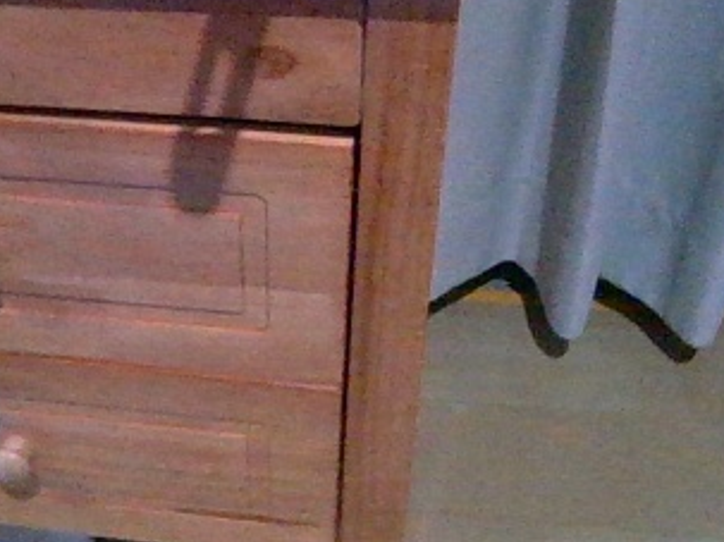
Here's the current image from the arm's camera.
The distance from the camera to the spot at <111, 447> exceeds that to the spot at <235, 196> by 11.6 cm.
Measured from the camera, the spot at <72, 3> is 37.9 cm away.
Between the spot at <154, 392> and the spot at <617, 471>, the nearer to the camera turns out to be the spot at <154, 392>.
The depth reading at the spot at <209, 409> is 52.7 cm.
